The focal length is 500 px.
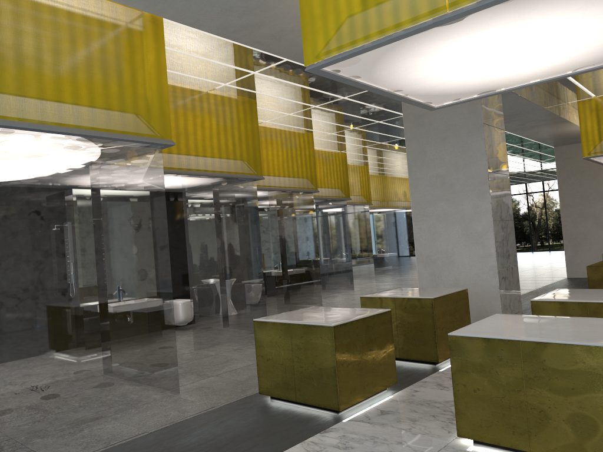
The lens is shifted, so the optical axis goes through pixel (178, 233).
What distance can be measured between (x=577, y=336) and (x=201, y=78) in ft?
27.3

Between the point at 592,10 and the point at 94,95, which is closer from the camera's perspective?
the point at 592,10

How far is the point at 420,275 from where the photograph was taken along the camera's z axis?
1133 cm

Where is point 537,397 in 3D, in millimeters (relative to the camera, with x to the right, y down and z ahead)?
(3288, 1509, 4624)

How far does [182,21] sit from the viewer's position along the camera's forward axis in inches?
274

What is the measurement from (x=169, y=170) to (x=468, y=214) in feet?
20.8

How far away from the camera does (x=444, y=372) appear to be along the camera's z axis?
791 centimetres

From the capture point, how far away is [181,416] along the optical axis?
6656 millimetres

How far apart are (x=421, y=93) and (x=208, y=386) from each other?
538 cm

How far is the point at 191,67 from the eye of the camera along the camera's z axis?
10.2 meters

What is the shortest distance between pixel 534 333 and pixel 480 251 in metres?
6.23

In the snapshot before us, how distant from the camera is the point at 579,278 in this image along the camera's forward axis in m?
19.8

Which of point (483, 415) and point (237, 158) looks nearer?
point (483, 415)

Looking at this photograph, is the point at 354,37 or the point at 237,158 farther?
the point at 237,158

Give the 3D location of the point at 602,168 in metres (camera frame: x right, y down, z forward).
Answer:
(16.45, -2.53, 19.52)

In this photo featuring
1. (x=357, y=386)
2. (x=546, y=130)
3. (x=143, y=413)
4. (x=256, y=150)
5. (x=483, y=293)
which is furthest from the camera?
(x=546, y=130)

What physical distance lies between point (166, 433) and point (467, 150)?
8678 mm

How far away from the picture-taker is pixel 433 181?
11049 millimetres

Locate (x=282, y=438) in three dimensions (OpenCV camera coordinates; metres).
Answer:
(1.16, 2.32, 5.68)

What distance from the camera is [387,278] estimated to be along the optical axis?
85.7 ft

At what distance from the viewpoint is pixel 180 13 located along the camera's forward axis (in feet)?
22.0

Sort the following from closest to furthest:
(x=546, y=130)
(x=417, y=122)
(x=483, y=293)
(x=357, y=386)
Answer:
1. (x=357, y=386)
2. (x=483, y=293)
3. (x=417, y=122)
4. (x=546, y=130)

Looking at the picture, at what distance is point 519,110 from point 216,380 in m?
11.8
